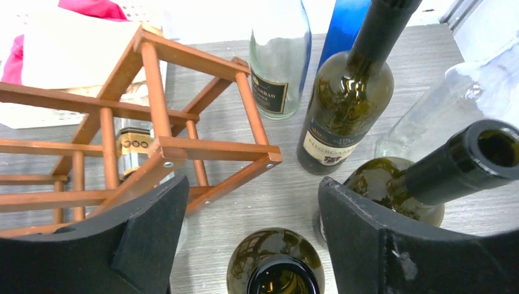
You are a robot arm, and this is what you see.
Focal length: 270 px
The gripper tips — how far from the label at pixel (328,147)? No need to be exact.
Approximately 18 cm.
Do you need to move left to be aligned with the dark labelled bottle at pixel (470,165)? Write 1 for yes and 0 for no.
0
